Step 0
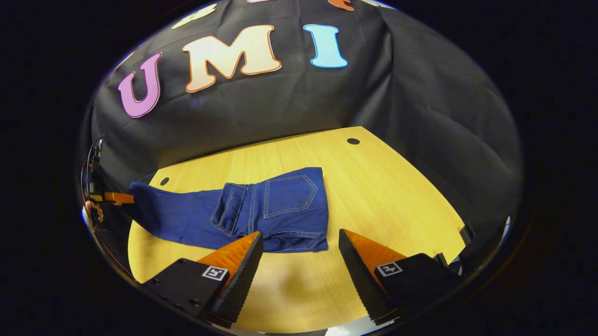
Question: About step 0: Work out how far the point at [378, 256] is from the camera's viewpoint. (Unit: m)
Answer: roughly 0.082 meters

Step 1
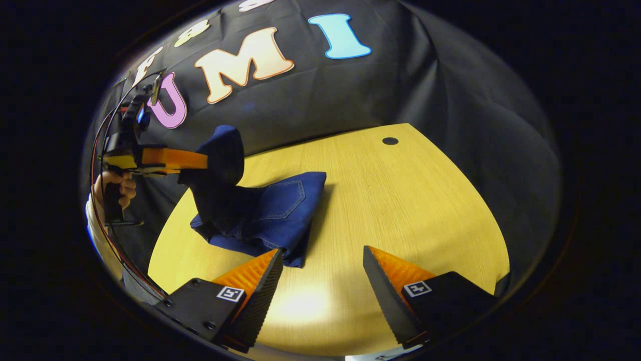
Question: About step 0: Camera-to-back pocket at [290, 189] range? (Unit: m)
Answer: roughly 0.339 meters

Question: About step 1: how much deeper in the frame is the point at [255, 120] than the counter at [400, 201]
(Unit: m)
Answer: roughly 0.237 meters

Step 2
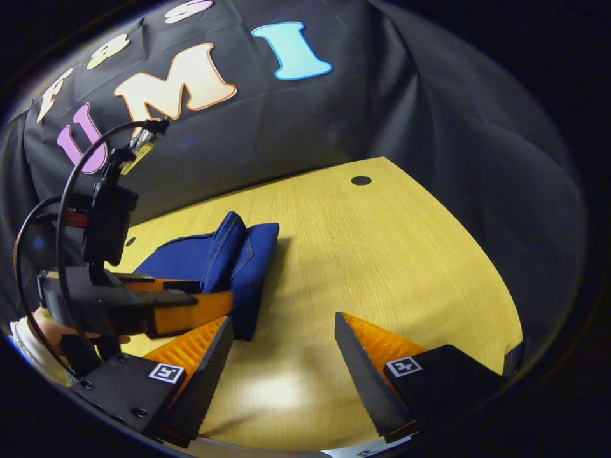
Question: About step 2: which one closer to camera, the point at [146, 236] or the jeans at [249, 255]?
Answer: the jeans at [249, 255]

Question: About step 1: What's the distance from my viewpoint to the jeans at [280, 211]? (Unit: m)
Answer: roughly 0.302 meters

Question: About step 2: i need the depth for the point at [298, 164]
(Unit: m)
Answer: roughly 0.612 meters

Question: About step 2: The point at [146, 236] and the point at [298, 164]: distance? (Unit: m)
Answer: roughly 0.612 meters

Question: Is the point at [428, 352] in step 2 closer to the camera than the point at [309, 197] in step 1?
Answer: yes

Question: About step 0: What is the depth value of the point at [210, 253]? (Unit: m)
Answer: roughly 0.255 meters

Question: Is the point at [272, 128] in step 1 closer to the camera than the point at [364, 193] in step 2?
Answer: no

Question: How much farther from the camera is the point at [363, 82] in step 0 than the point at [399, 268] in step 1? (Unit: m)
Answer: 0.452 meters

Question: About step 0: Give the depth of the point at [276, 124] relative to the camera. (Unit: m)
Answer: roughly 0.591 meters

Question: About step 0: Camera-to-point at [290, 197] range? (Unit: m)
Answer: roughly 0.321 meters

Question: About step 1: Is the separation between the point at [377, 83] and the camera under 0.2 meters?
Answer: no

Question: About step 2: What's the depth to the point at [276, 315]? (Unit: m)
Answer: roughly 0.278 meters

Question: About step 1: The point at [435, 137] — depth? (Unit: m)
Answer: roughly 0.612 meters

